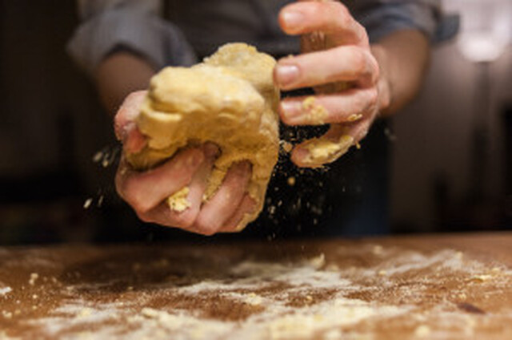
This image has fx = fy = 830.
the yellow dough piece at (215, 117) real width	11.4 centimetres.
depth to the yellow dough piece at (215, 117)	57.5 centimetres.
